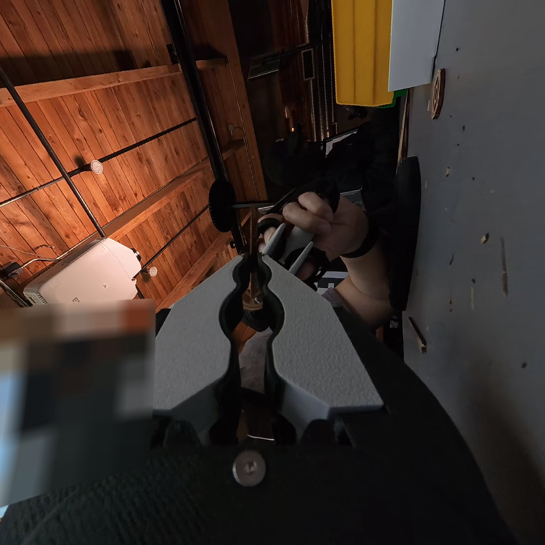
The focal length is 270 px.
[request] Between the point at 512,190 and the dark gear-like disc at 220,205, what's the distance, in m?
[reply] The 3D distance between the point at 512,190 and the dark gear-like disc at 220,205 comes to 2.118 m.
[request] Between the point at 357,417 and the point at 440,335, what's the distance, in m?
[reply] The 3D distance between the point at 357,417 and the point at 440,335 comes to 0.129 m.
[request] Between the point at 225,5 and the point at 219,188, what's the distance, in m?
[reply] The 3D distance between the point at 225,5 and the point at 219,188 comes to 3.957 m.
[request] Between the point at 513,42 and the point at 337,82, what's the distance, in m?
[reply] The 3D distance between the point at 513,42 and the point at 337,82 comes to 0.378 m.
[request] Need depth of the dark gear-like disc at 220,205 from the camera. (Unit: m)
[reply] The distance between the camera and the dark gear-like disc at 220,205 comes out to 2.092 m.
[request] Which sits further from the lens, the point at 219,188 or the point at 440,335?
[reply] From the camera's viewpoint, the farther of the point at 440,335 and the point at 219,188 is the point at 219,188.
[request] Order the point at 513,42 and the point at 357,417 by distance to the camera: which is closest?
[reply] Of the point at 513,42 and the point at 357,417, the lower depth value goes to the point at 357,417.
